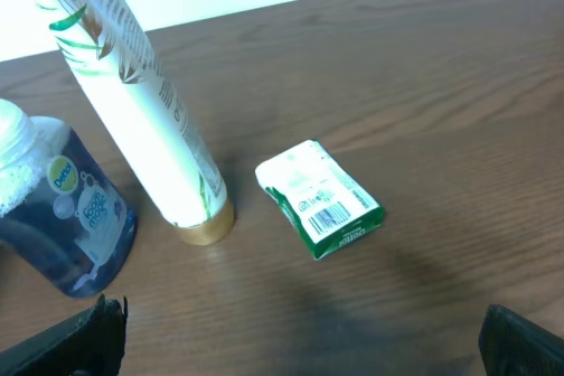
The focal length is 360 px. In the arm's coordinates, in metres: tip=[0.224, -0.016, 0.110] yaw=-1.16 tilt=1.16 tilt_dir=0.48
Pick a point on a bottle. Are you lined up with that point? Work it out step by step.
Bottle: at (34, 195)
Where the gripper would land if lowered straight down: below the picture
Offset right in the picture: about -0.154 m
Offset up in the picture: about 0.094 m
Picture right, in the arm's axes = (cos(yaw), sin(yaw)) = (cos(-1.16), sin(-1.16)) = (0.399, -0.917)
Picture up, in the arm's axes = (-sin(yaw), cos(yaw)) = (0.917, 0.399)
Move = offset right * picture right + offset up * picture up = -0.154 * (0.399, -0.917) + 0.094 * (0.917, 0.399) = (0.025, 0.179) m
Target = tip + move = (0.224, -0.016) + (0.025, 0.179) = (0.249, 0.163) m
Length of the move = sqrt(0.025^2 + 0.179^2) = 0.181 m
Lined up (within 0.02 m)? 0.181 >= 0.02, so no
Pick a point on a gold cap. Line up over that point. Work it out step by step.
Gold cap: at (204, 234)
Where the gripper would land if lowered straight down: below the picture
Offset right in the picture: about -0.087 m
Offset up in the picture: about 0.115 m
Picture right, in the arm's axes = (cos(yaw), sin(yaw)) = (cos(-1.16), sin(-1.16)) = (0.399, -0.917)
Picture up, in the arm's axes = (-sin(yaw), cos(yaw)) = (0.917, 0.399)
Move = offset right * picture right + offset up * picture up = -0.087 * (0.399, -0.917) + 0.115 * (0.917, 0.399) = (0.071, 0.126) m
Target = tip + move = (0.224, -0.016) + (0.071, 0.126) = (0.295, 0.110) m
Length of the move = sqrt(0.071^2 + 0.126^2) = 0.145 m
Lined up before the move (within 0.02 m)? 0.145 >= 0.02, so no
